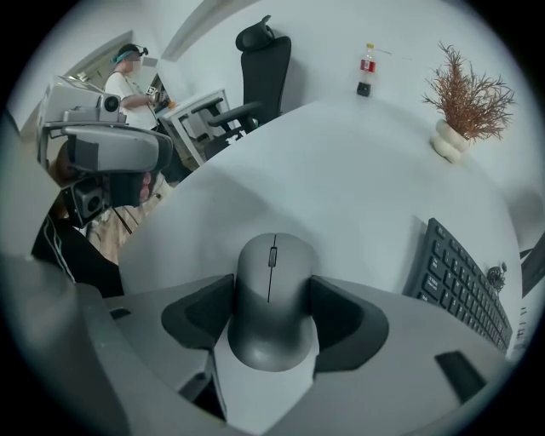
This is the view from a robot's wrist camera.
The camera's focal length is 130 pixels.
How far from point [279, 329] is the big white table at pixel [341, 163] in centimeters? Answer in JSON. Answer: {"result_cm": 20.6}
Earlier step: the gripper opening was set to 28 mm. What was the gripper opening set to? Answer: The gripper opening was set to 28 mm.
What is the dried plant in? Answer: A small white vase
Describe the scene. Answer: A gripper's two dark fingertips are on either side of a grey computer mouse at a white table. A keyboard, a bottle with a red label and a vase of dried reddish-brown stems are also on the table. A black office chair and a person in a white top and a cap are in the background.
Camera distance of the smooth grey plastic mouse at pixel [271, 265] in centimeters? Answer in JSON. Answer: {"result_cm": 9.4}
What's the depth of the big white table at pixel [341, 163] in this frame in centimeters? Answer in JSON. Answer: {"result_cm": 16.8}
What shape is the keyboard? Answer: Long and rectangular
